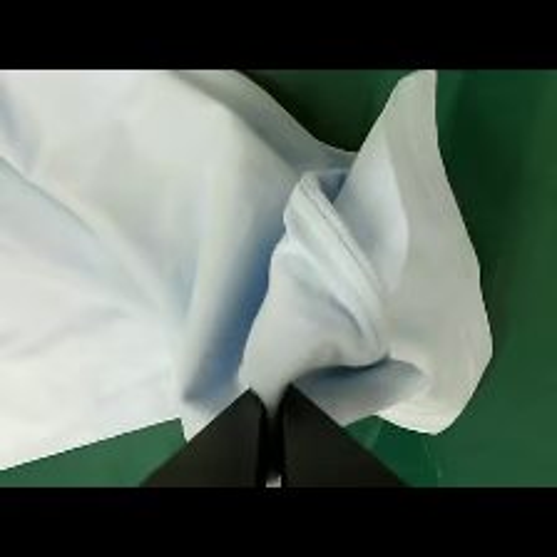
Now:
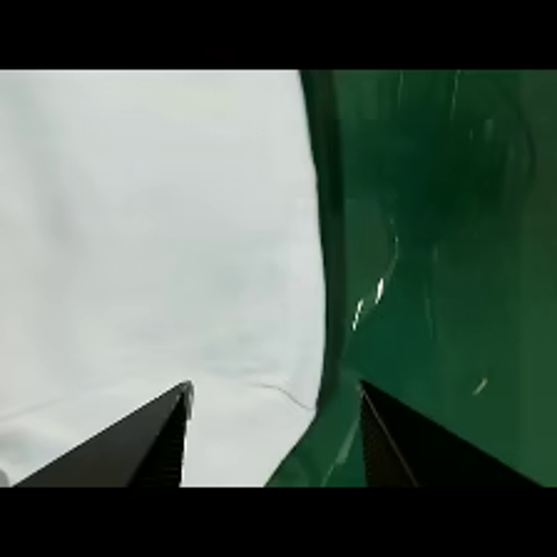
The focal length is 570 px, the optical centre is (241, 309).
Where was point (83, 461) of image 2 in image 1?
on the gripper
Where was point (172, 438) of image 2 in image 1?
on the gripper
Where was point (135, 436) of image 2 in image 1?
on the gripper
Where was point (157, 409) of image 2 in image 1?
on the gripper
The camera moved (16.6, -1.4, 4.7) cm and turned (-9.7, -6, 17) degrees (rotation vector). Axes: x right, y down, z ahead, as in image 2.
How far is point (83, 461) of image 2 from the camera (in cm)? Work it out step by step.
Same point in image 1: it moves with the camera, so can't triangulate
Estimated depth ≈ 11.8 cm
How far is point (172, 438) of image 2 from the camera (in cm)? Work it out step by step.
Same point in image 1: it moves with the camera, so can't triangulate
Estimated depth ≈ 15.1 cm
